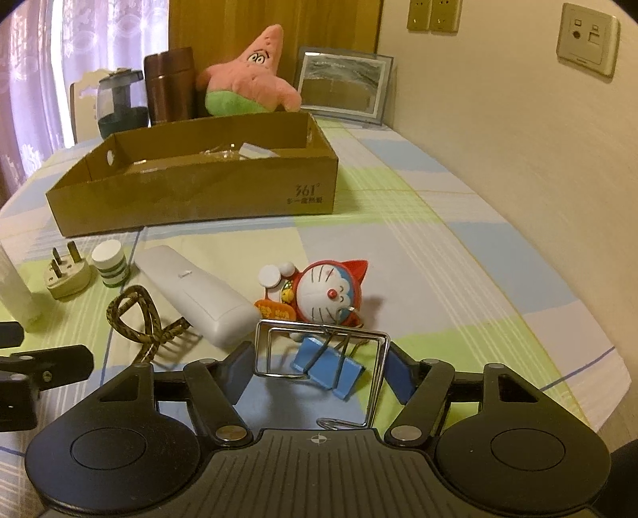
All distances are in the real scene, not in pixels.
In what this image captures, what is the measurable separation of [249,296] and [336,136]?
16.43 inches

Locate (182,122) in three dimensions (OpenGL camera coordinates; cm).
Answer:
(-21.3, 24.1, -38.8)

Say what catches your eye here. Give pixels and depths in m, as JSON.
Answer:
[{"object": "red cat figurine", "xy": [323, 295], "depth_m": 0.176}, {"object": "green-striped white cap", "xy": [110, 259], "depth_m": 0.206}, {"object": "blue binder clip", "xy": [331, 368], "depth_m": 0.162}, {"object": "white remote", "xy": [195, 295], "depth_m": 0.182}, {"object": "white plug", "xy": [65, 274], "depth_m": 0.199}, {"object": "open cardboard box", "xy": [191, 200], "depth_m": 0.271}]

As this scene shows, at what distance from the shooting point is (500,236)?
31.7 cm

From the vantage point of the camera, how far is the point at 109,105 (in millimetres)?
436

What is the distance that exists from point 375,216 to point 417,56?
416mm

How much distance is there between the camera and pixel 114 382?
69 millimetres

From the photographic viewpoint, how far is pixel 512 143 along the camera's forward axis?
0.312 meters

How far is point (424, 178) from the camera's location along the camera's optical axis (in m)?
0.415

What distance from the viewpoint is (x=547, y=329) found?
21.3 centimetres

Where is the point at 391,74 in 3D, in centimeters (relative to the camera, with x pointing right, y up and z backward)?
(16.7, 46.1, -55.6)

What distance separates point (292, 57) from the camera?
558mm

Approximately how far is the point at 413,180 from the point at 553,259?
0.742 ft

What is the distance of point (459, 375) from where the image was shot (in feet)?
0.280

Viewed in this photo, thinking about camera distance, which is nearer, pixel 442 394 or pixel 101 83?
pixel 442 394

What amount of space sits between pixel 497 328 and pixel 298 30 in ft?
2.304

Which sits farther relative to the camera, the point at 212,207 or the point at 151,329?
the point at 212,207

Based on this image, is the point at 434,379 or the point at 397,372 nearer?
the point at 434,379
